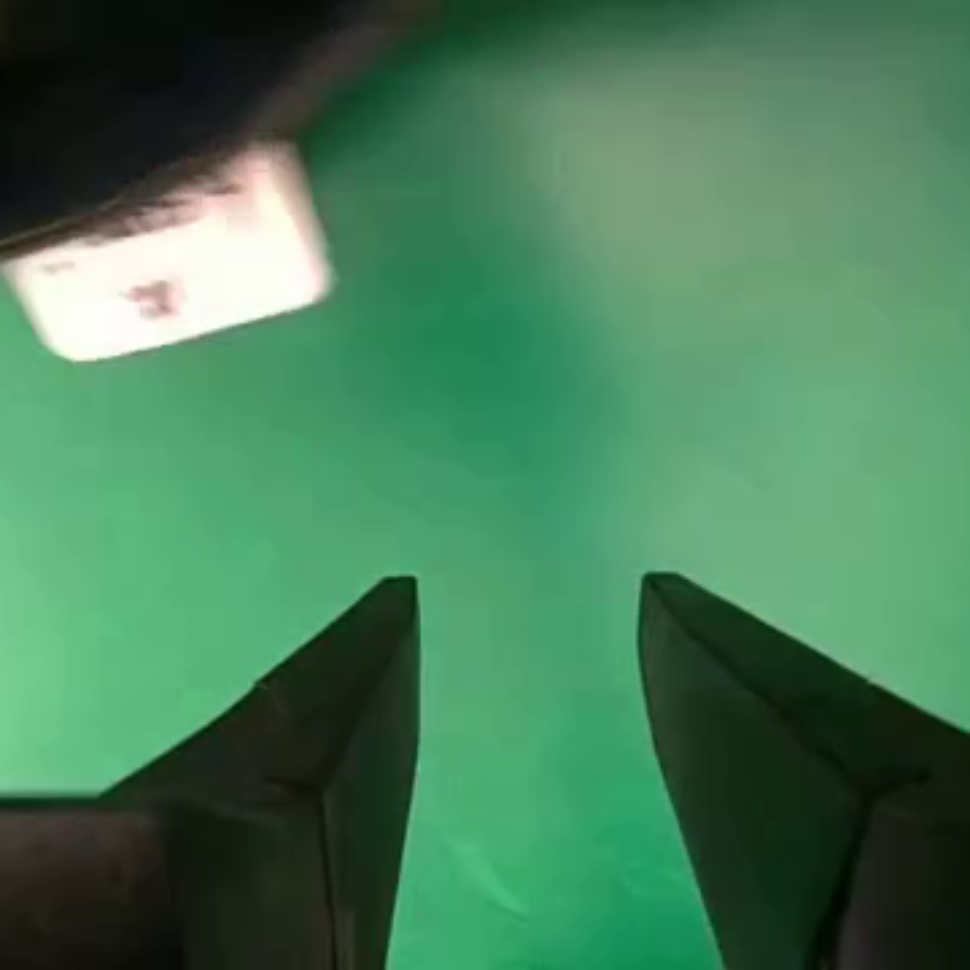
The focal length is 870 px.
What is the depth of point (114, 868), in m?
0.034
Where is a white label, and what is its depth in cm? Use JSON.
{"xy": [206, 265], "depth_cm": 16.5}
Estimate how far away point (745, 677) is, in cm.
7.6
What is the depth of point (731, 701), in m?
0.079
